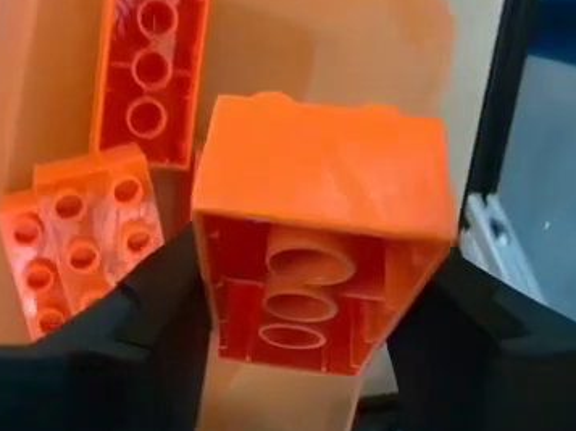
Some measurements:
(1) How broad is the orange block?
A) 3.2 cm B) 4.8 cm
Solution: A
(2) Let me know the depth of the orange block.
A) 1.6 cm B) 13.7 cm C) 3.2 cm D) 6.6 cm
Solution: D
